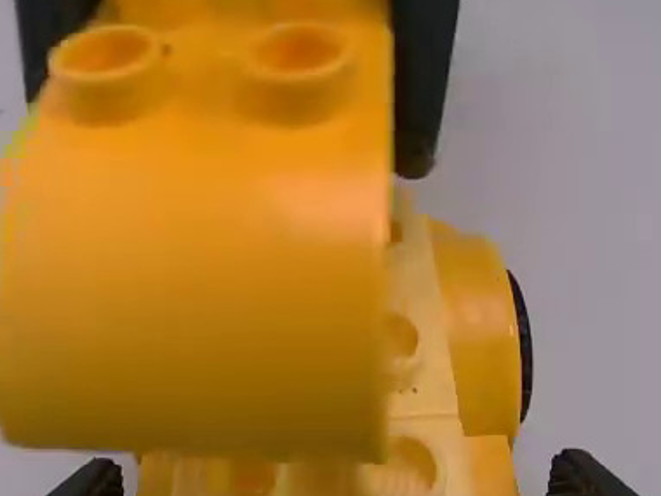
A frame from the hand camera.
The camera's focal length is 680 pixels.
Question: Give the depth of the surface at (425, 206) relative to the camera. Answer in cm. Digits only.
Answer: 15.2

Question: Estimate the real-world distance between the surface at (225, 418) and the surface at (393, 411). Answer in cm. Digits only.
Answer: 2.8

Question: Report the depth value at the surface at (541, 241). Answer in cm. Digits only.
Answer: 14.5

